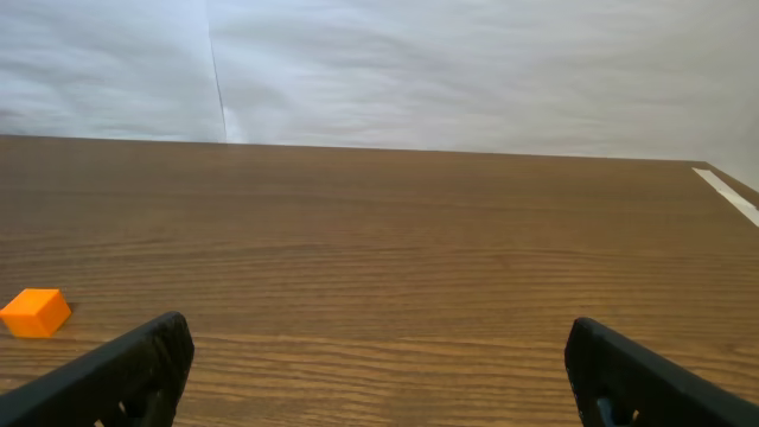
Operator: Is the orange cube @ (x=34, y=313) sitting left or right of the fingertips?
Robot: Left.
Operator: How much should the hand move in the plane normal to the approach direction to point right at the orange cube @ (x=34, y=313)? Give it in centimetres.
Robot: 25.8 cm left, then 12.5 cm down.
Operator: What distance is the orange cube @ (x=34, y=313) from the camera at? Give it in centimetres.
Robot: Approx. 28.7 cm.
